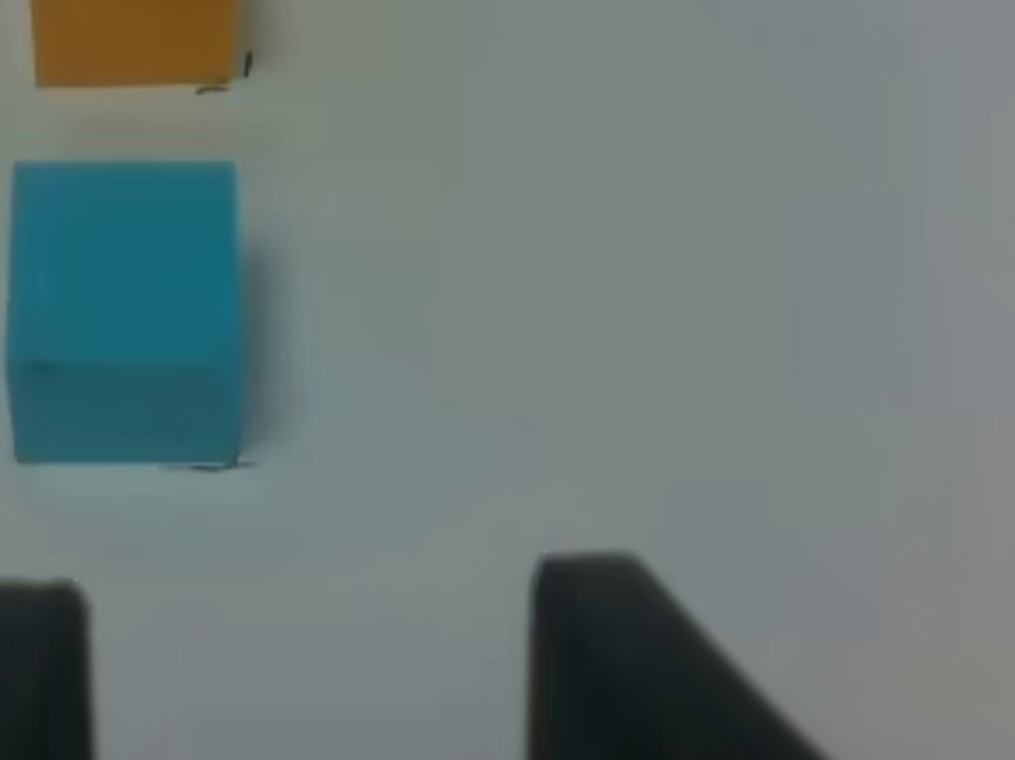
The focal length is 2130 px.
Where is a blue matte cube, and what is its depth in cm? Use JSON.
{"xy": [124, 351], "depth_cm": 36.1}
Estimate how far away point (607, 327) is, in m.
0.412
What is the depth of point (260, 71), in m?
0.445
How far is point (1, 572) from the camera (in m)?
0.381
